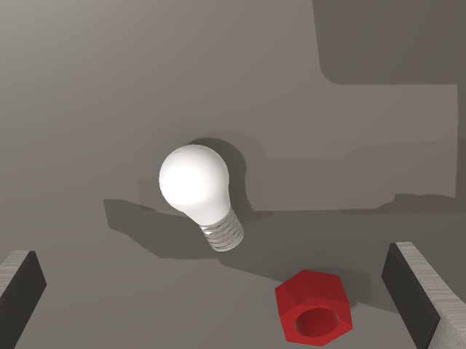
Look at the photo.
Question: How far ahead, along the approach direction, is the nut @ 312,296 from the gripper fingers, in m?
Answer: 0.017 m

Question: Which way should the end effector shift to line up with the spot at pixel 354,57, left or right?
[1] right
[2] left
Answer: [1]

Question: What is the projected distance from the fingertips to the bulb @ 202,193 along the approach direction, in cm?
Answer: 1.1 cm

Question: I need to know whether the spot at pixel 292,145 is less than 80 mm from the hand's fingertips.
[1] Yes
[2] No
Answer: [1]

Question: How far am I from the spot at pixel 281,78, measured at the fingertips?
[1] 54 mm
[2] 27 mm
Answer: [1]

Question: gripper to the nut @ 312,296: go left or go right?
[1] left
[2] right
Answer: [2]

